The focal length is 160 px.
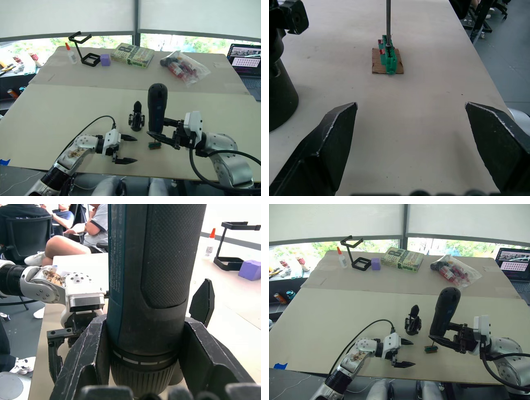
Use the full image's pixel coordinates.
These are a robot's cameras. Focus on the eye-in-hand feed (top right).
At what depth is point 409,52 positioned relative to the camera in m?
0.17

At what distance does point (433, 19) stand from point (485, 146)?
216 millimetres

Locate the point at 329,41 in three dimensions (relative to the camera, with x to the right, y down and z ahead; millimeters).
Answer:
(-74, -61, 172)

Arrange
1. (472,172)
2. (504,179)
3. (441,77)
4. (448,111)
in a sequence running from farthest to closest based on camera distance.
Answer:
(441,77) → (448,111) → (472,172) → (504,179)

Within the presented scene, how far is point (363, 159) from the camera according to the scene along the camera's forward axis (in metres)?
0.09

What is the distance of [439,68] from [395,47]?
5.4 centimetres

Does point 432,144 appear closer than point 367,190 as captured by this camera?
No

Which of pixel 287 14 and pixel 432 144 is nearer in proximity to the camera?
pixel 287 14

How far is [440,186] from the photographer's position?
0.08m

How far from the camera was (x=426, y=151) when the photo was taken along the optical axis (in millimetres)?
94

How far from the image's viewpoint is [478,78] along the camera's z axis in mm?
147

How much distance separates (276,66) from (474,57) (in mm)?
173

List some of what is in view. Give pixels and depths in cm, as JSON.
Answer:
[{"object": "block", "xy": [388, 61], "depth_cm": 13.0}]

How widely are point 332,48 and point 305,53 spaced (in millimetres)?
24

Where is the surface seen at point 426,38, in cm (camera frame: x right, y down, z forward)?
(3.3, -7.2, 19.4)

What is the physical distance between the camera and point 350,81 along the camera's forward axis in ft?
0.42

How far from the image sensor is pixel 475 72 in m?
0.15

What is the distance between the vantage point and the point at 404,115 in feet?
0.36
